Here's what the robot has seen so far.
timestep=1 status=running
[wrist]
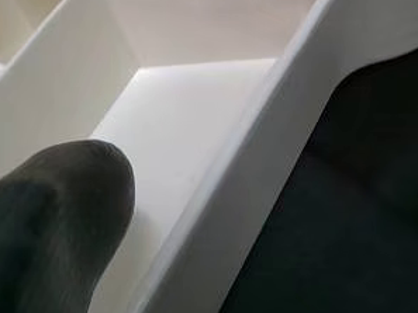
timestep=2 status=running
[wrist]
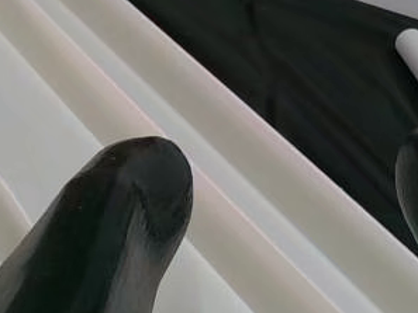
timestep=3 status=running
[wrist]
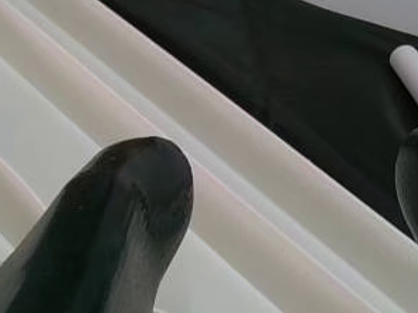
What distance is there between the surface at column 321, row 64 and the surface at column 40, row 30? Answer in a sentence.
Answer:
The surface at column 321, row 64 and the surface at column 40, row 30 are 20.1 cm apart.
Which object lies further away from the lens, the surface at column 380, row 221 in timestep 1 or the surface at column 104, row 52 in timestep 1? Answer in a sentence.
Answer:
Between the surface at column 380, row 221 in timestep 1 and the surface at column 104, row 52 in timestep 1, the object deeper in the scene is the surface at column 104, row 52 in timestep 1.
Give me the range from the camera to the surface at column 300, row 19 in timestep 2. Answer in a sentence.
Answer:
Seen from the camera, the surface at column 300, row 19 in timestep 2 lies at a depth of 41.3 cm.
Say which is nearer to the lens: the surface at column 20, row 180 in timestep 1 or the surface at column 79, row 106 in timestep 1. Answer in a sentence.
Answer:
Looking at the surface at column 20, row 180 in timestep 1 and the surface at column 79, row 106 in timestep 1, the camera sits closer to the surface at column 20, row 180 in timestep 1.
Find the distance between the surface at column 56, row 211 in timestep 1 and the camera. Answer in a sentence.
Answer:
As far as I can tell, the surface at column 56, row 211 in timestep 1 is 7.5 cm from the camera.
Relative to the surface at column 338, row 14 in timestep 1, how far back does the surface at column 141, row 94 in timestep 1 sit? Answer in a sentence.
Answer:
Along the optical axis, the surface at column 141, row 94 in timestep 1 is offset behind the surface at column 338, row 14 in timestep 1 by 4.0 cm.
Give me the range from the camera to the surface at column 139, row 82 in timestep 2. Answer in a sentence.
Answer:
The picture puts the surface at column 139, row 82 in timestep 2 at a depth of 27.6 cm.
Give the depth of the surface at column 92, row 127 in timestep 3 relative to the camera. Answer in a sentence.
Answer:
The surface at column 92, row 127 in timestep 3 appears at a camera distance of 23.1 cm.
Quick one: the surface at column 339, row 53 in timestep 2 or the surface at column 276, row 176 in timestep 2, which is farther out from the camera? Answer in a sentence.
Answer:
Depth comparison of the surface at column 276, row 176 in timestep 2 and the surface at column 339, row 53 in timestep 2: the farther is the surface at column 339, row 53 in timestep 2.
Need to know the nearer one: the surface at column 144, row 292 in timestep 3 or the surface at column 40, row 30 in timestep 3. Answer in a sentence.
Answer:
Between the surface at column 40, row 30 in timestep 3 and the surface at column 144, row 292 in timestep 3, the nearer to the camera turns out to be the surface at column 144, row 292 in timestep 3.
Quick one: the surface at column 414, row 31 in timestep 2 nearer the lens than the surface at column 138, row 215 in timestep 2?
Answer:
No.
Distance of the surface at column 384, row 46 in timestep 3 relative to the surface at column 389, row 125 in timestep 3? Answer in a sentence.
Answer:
Measured point to point, the surface at column 389, row 125 in timestep 3 and the surface at column 384, row 46 in timestep 3 are 12.6 cm apart.
